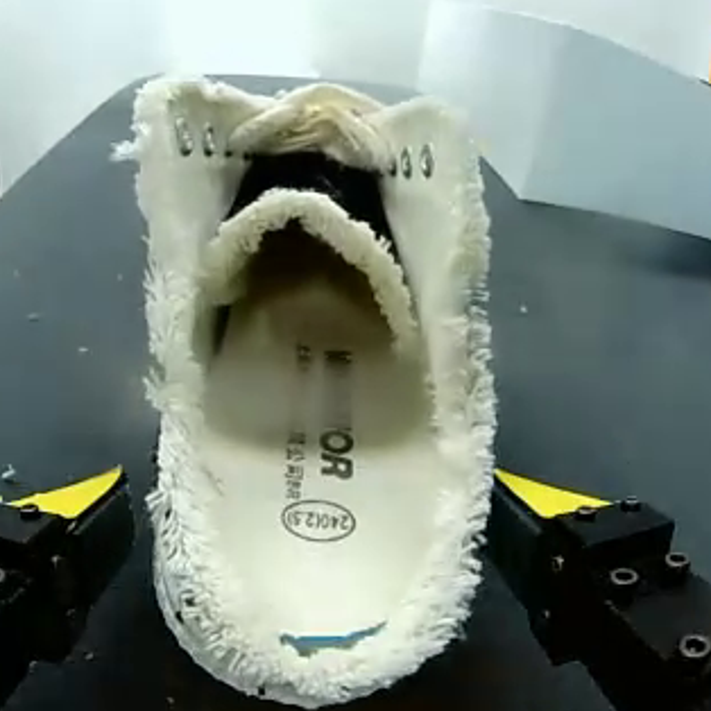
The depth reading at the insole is 113 millimeters.
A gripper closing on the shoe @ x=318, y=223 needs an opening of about 71 millimeters.
